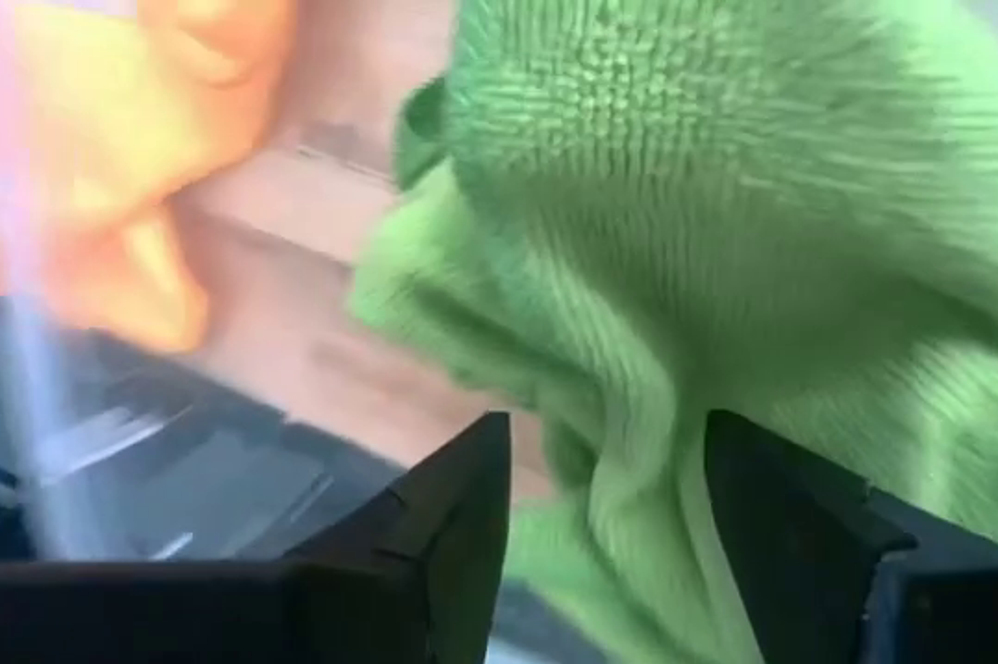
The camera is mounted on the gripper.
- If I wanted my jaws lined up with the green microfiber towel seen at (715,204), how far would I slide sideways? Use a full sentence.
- For the fingers to line up with the green microfiber towel seen at (715,204), the hand should shift 0.5 inches right.
